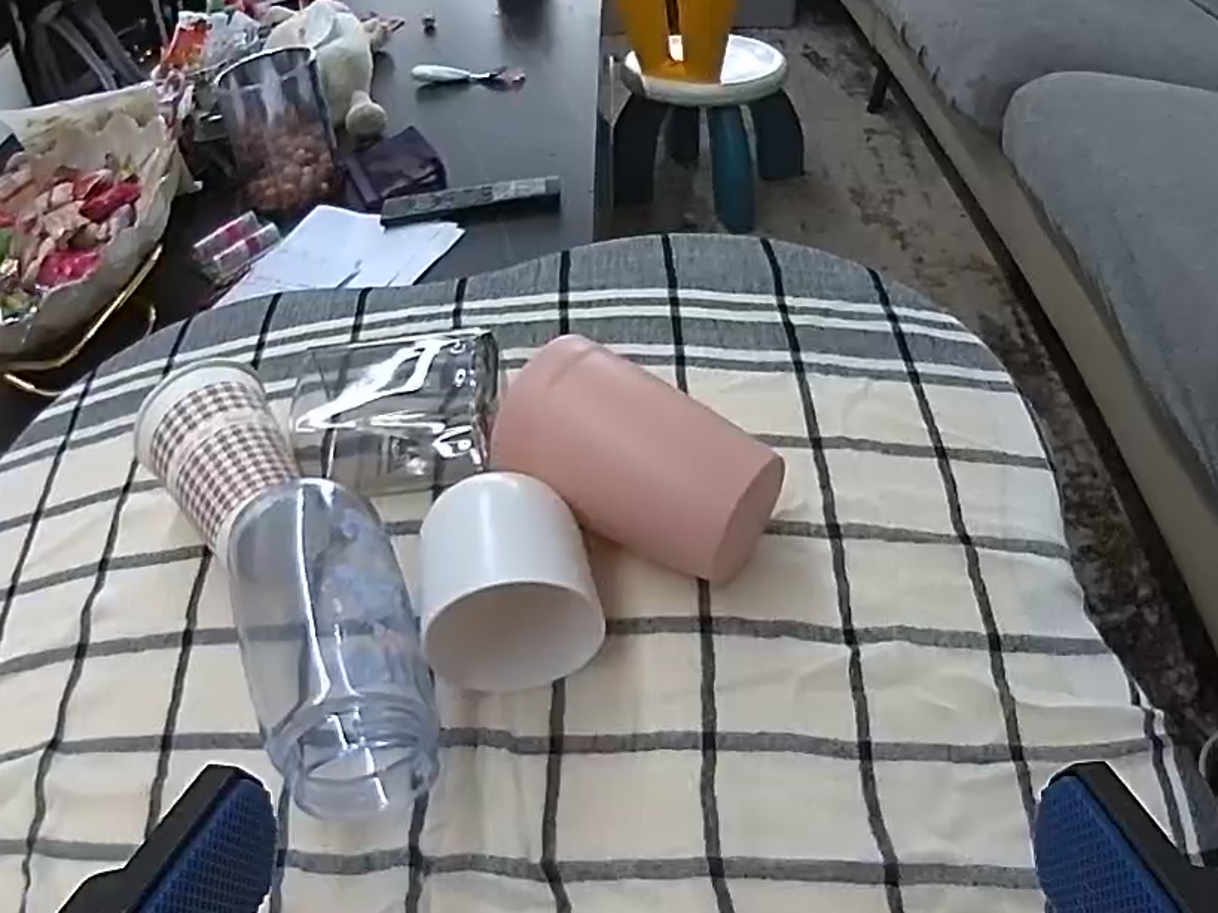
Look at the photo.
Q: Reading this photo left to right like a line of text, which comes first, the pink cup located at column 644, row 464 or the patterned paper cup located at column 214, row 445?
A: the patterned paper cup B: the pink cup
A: A: the patterned paper cup
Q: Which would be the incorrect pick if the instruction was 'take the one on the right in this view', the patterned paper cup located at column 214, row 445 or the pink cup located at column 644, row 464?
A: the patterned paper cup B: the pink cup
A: A: the patterned paper cup
